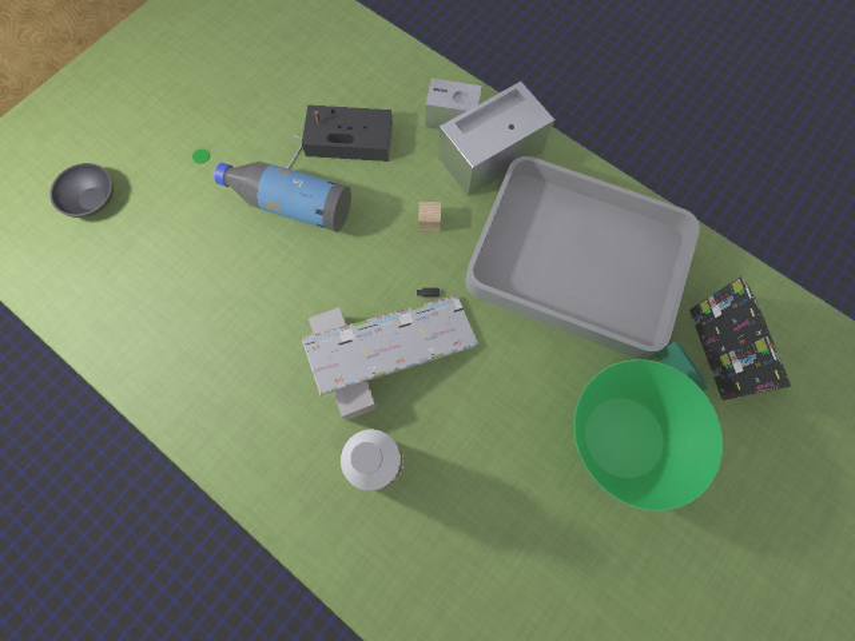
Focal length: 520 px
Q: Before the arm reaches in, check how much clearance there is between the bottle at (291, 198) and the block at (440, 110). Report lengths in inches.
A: Around 6.4 inches.
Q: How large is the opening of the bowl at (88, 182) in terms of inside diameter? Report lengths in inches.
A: Around 3.0 inches.
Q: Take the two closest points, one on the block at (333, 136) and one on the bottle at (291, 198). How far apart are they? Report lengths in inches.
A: Around 1.9 inches.
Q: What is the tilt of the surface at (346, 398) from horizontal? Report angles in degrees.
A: Around 0°.
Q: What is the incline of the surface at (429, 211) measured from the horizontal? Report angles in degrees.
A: Around 0°.
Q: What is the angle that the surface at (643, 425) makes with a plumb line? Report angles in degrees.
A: Around 90°.
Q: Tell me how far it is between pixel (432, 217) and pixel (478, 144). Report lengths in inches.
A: Around 4.4 inches.
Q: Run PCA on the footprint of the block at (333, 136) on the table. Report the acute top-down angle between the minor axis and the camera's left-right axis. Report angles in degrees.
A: Around 88°.
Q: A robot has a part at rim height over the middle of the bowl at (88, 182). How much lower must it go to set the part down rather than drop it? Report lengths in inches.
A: Around 1.0 inches.
